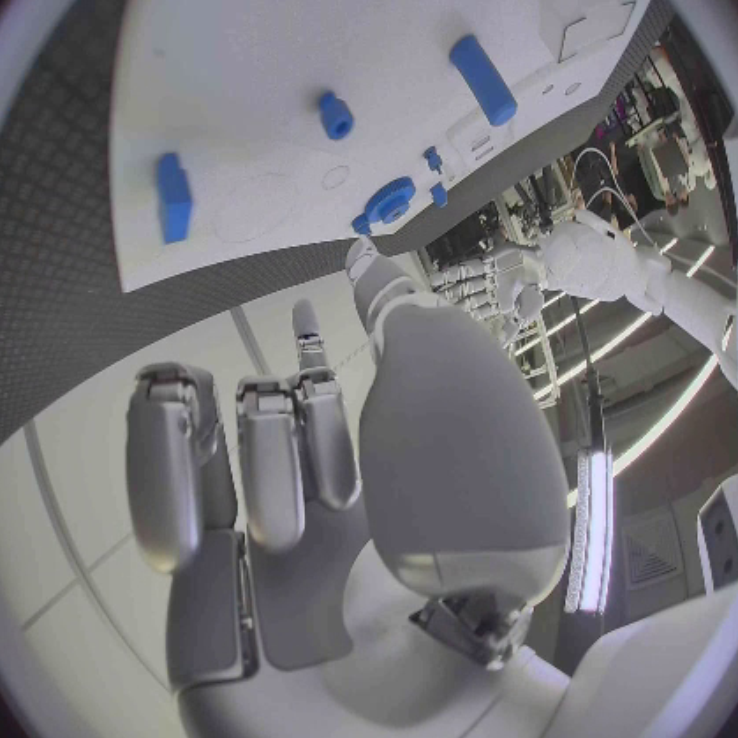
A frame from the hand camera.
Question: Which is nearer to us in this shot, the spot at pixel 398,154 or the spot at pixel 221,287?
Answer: spot at pixel 398,154

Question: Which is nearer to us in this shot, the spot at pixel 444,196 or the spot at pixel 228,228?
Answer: spot at pixel 228,228

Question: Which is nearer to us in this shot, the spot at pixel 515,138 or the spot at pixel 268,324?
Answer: spot at pixel 515,138

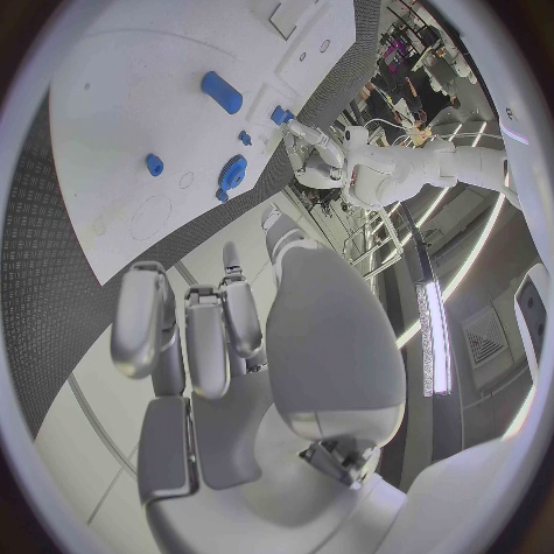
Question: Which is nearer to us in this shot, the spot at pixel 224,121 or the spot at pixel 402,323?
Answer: spot at pixel 224,121

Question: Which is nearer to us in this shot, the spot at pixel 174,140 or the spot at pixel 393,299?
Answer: spot at pixel 174,140

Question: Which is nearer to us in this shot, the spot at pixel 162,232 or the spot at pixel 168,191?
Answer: spot at pixel 168,191

